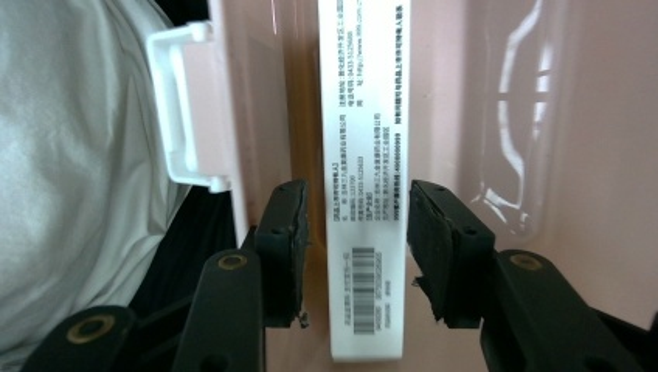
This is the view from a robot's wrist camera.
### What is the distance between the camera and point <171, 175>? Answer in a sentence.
The distance between the lens and point <171, 175> is 111 millimetres.

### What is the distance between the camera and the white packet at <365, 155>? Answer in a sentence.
The distance between the lens and the white packet at <365, 155> is 114 millimetres.

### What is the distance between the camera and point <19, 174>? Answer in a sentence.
The distance between the lens and point <19, 174> is 176 millimetres.

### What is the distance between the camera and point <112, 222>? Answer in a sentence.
The distance between the lens and point <112, 222> is 240 millimetres.

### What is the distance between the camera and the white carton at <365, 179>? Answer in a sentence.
The distance between the lens and the white carton at <365, 179> is 116 millimetres.

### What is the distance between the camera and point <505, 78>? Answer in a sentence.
The distance between the lens and point <505, 78> is 193 millimetres.

